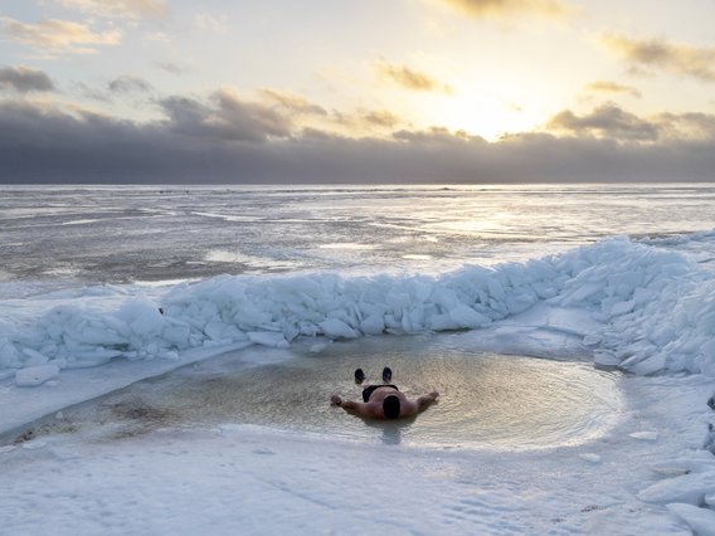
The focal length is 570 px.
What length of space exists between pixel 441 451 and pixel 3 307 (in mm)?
7696

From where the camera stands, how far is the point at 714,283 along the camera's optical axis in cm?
822

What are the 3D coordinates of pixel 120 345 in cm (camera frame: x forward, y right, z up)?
(825, -340, -111)

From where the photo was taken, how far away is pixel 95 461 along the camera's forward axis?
16.4 ft

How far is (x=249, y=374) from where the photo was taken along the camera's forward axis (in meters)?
7.54

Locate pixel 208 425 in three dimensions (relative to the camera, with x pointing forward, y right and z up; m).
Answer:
(5.81, -1.51, -1.60)

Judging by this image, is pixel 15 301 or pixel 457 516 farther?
pixel 15 301

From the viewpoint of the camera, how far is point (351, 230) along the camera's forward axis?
24407 millimetres

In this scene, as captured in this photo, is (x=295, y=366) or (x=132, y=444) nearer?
(x=132, y=444)

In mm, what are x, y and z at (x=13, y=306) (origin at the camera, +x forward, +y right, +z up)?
(9378, -5571, -622)

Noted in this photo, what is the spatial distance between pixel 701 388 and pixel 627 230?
19.2m

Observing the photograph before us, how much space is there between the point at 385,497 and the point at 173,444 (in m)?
2.21

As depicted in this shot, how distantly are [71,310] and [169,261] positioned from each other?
7616 millimetres

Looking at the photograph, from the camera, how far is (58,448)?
531 centimetres

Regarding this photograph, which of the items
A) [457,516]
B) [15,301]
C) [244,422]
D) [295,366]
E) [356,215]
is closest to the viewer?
[457,516]

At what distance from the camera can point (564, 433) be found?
17.9 feet

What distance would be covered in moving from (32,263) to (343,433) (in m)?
13.1

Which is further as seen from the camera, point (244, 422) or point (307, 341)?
point (307, 341)

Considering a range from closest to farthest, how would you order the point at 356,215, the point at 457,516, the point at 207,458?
the point at 457,516
the point at 207,458
the point at 356,215

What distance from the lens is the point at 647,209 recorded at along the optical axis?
1529 inches

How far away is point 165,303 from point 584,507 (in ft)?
23.3

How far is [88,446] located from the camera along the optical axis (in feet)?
17.6

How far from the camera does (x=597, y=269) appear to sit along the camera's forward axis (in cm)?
1091
